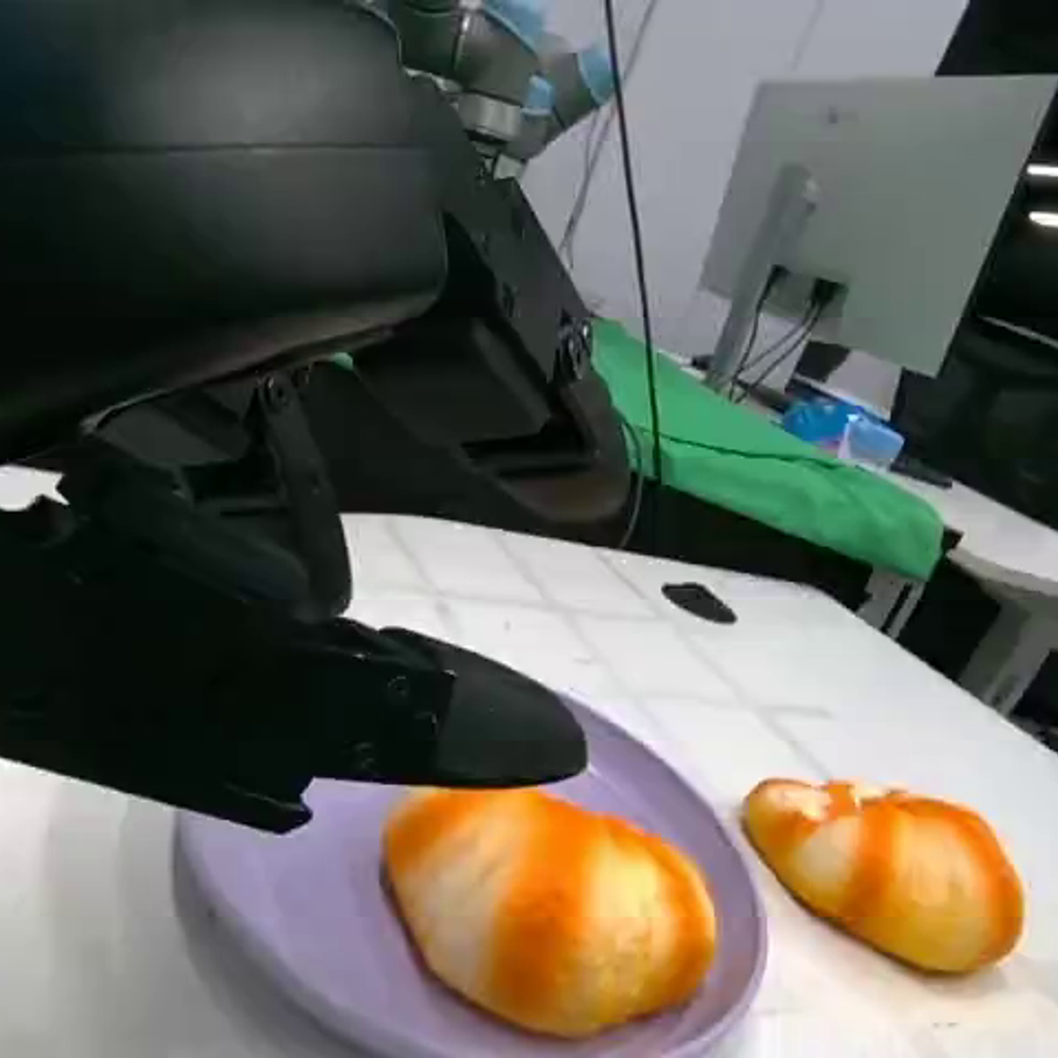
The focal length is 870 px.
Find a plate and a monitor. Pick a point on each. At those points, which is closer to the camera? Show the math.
Plate: at (287, 904), depth ≈ 25.4 cm
Monitor: at (871, 212), depth ≈ 112.9 cm
Depths: 25.4 < 112.9
Closer: plate
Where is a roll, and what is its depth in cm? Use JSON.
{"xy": [549, 909], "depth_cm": 23.5}
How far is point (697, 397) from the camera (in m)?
0.959
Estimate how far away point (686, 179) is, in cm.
184.9
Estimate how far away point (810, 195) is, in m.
1.209
